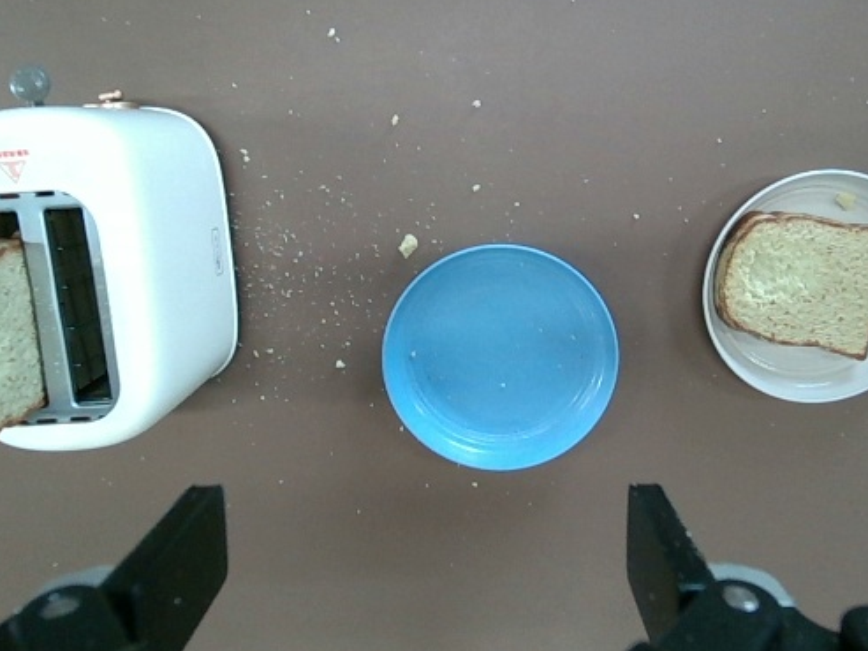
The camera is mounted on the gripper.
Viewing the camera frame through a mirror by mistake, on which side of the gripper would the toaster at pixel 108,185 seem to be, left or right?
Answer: right
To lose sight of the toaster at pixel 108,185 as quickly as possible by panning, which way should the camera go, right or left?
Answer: right
